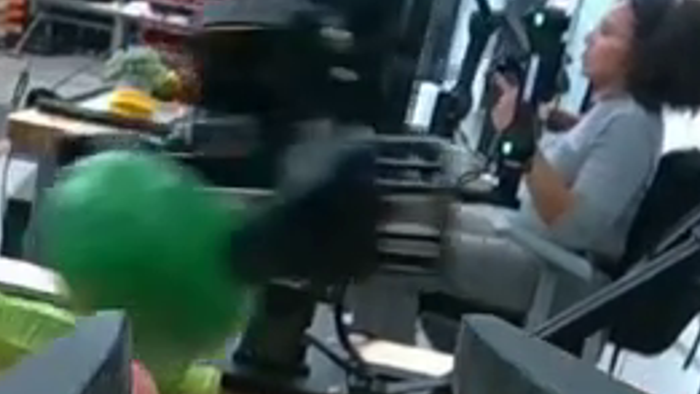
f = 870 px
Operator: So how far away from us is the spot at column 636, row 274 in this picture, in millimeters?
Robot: The depth is 711 mm.
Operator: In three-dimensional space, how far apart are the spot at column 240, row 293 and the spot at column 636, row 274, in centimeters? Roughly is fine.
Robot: Around 45 cm.
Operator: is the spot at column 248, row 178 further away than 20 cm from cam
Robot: Yes
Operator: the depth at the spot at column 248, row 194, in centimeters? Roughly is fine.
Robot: Close to 39 cm.
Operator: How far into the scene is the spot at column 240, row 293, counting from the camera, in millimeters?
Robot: Depth: 341 mm.
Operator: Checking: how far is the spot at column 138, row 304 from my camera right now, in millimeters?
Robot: 325 mm.
